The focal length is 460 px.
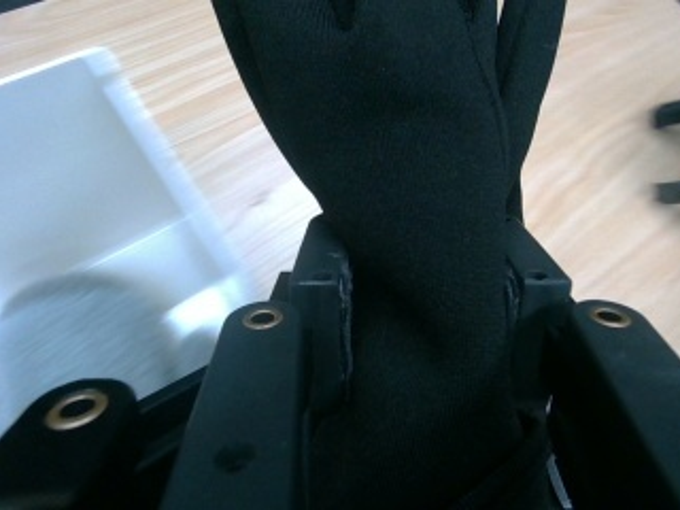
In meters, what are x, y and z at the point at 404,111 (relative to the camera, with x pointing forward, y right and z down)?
(0.082, 0.012, -0.026)

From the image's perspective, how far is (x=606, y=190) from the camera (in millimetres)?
373

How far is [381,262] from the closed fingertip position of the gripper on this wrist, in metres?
0.024

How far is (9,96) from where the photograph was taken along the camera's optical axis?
19.0 cm

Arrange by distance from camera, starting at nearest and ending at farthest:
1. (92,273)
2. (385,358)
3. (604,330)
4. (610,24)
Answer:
(604,330) < (385,358) < (92,273) < (610,24)

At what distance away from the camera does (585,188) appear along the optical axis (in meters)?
0.371

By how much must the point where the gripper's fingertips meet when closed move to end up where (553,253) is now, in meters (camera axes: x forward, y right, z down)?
(0.234, 0.146, -0.003)

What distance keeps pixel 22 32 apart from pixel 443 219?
16.82 inches

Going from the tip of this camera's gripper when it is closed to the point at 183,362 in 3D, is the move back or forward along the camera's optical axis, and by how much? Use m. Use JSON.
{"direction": "forward", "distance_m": 0.176}

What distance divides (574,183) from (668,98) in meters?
0.165

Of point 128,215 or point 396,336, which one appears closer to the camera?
point 396,336

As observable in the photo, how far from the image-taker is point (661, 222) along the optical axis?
0.367 metres

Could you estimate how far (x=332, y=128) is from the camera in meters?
0.087

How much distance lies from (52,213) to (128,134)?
63 mm

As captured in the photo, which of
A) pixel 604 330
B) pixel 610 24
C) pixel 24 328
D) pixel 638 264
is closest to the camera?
pixel 604 330

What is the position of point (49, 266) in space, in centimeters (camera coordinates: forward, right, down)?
(29.0, -17.2, 0.7)

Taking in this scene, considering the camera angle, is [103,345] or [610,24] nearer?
[103,345]

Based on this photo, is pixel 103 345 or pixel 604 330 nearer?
pixel 604 330

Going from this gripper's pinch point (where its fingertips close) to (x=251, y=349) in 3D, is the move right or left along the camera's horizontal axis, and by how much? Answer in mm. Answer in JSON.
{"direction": "left", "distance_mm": 33}

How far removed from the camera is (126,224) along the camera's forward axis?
0.294 m

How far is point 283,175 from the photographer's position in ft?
1.146

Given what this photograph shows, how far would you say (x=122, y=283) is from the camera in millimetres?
302

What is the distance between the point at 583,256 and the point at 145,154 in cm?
31.2

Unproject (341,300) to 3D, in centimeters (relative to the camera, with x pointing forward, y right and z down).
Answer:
(8.5, 0.0, 0.8)

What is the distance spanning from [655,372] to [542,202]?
13.01 inches

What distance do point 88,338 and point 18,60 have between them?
0.776 feet

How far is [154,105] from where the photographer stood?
0.364m
